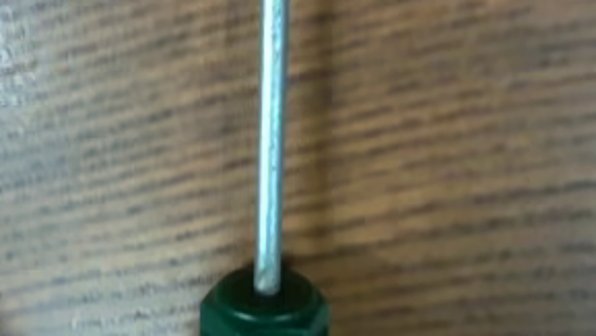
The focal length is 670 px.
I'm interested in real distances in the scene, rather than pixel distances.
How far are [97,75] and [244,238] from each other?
27mm

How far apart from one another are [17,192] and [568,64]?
0.07 m

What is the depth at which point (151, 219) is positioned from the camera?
0.09m

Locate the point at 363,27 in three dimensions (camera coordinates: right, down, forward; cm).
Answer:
(0.7, -1.6, 7.5)

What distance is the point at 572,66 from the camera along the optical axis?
7.6cm

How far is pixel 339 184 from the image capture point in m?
0.08

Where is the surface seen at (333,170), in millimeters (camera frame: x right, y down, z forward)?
(4, 0, 82)

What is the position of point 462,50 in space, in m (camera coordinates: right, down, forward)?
(0.018, -0.013, 0.076)

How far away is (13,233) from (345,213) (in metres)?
0.04

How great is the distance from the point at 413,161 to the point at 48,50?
0.05 m

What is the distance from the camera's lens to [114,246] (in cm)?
8.9

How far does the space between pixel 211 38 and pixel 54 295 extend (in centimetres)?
4.4

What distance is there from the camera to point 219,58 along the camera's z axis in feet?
0.26

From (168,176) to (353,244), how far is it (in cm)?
2.5

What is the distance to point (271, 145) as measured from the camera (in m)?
0.08

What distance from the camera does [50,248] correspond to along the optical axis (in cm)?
8.9

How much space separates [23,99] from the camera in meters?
0.08

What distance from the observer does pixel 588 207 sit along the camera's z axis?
8.2 cm
